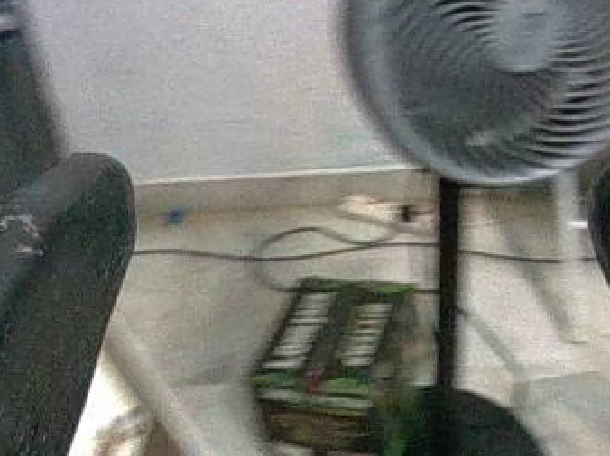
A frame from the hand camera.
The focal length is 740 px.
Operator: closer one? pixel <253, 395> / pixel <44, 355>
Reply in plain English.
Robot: Of pixel <253, 395> and pixel <44, 355>, the shallower in depth is pixel <44, 355>.
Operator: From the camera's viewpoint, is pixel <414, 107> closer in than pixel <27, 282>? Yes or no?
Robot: no
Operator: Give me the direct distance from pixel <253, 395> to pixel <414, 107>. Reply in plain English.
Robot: Straight-line distance, pixel <253, 395> to pixel <414, 107>: 21.6 inches.
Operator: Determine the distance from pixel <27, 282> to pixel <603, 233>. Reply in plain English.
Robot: A straight line from pixel <27, 282> to pixel <603, 233> would be 2.8 inches long.
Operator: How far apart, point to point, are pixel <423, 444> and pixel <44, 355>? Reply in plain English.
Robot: The distance from pixel <423, 444> to pixel <44, 355> is 38.0 inches.
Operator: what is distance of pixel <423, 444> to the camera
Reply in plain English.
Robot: The distance between the lens and pixel <423, 444> is 38.8 inches.
